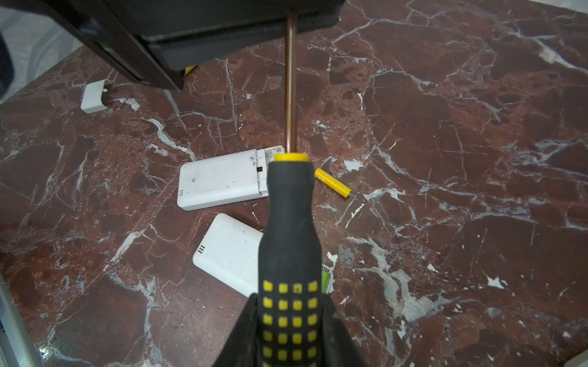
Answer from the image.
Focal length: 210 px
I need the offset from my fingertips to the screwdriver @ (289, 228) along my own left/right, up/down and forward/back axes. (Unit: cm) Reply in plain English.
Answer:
About 0.2 centimeters right, 4.4 centimeters up and 0.6 centimeters back.
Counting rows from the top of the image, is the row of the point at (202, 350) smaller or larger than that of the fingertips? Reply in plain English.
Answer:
The row number is larger for the point at (202, 350).
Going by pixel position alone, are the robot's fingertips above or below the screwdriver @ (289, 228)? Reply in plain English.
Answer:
The robot's fingertips appear below the screwdriver @ (289, 228) in the image.
